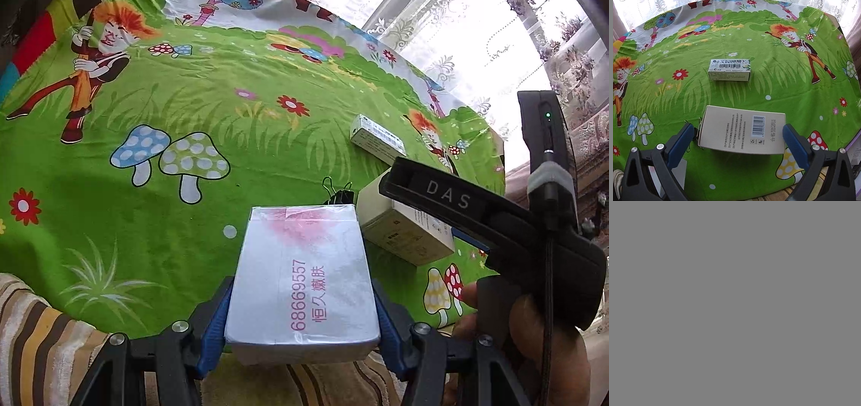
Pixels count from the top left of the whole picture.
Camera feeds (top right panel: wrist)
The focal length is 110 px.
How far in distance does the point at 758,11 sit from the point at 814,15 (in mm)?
235

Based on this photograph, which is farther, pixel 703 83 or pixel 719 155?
pixel 703 83

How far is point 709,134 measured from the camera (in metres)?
0.115

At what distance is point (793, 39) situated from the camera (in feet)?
0.876

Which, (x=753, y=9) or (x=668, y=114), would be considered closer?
(x=668, y=114)

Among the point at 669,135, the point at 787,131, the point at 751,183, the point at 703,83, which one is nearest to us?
the point at 787,131

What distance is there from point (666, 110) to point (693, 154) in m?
0.098

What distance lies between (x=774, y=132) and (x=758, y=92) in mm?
92

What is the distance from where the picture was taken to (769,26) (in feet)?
0.966

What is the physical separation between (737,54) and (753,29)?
0.456 ft

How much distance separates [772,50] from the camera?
24.0 centimetres

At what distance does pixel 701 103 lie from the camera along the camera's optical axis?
18.7 cm

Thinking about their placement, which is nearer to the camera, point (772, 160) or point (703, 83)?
point (772, 160)

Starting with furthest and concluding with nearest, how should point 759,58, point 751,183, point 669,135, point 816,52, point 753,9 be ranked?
point 753,9 → point 816,52 → point 759,58 → point 669,135 → point 751,183

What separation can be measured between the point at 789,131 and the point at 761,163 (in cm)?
8.3

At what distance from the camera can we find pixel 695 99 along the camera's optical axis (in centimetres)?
18.9

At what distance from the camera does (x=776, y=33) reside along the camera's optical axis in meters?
0.278

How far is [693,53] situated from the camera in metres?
0.240

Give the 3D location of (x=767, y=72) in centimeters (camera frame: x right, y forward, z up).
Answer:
(6.2, 21.0, 5.6)

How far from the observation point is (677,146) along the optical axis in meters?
0.075

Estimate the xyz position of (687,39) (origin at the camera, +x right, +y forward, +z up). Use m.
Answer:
(-0.154, 0.272, 0.184)

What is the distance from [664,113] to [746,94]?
0.162m

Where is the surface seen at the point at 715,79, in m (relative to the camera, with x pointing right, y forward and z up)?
(-0.042, 0.204, 0.039)
